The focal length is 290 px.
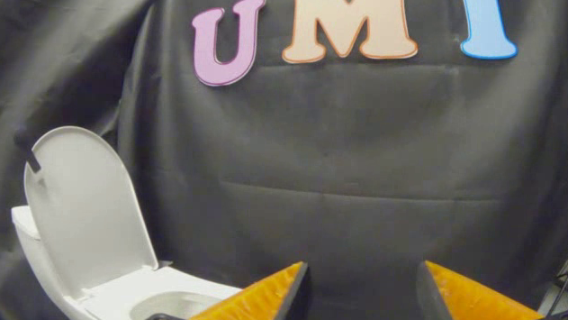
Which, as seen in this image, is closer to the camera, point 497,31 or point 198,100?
point 497,31

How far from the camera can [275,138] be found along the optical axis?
0.78 m

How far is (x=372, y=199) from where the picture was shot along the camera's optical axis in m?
0.69

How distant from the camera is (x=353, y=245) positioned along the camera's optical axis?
2.350 feet

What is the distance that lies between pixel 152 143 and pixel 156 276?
0.52 meters

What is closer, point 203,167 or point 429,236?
point 429,236

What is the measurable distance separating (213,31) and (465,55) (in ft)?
2.52

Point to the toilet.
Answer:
[104, 297]

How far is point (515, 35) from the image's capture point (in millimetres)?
511

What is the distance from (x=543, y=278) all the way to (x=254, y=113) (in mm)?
1119

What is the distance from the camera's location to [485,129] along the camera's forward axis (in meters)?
0.57

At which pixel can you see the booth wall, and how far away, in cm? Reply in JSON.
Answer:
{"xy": [365, 166], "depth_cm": 68.9}

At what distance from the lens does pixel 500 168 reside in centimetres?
55.9

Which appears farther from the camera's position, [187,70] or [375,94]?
[187,70]

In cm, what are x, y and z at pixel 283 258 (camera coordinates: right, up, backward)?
(-1.9, -32.2, -79.8)

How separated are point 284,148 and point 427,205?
0.40 metres

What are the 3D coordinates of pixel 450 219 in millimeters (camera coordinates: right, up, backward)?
(398, -180, -619)

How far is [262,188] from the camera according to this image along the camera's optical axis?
800 millimetres

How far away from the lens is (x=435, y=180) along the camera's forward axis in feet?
2.06
